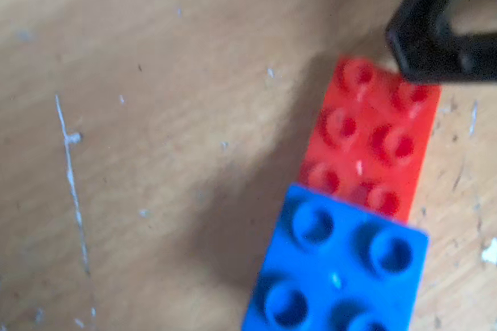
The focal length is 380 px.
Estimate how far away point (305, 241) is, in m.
0.086
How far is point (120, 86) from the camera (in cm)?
13.5
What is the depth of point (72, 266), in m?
0.119
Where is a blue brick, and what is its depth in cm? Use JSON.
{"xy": [338, 281], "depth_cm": 8.5}
